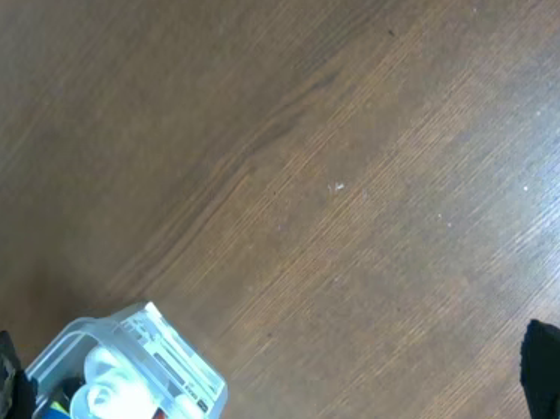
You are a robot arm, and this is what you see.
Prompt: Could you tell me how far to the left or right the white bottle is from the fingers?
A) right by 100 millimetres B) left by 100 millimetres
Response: B)

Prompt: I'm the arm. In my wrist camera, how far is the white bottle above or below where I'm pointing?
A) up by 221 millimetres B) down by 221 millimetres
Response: B)

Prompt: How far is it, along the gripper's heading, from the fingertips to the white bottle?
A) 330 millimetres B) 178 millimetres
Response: B)

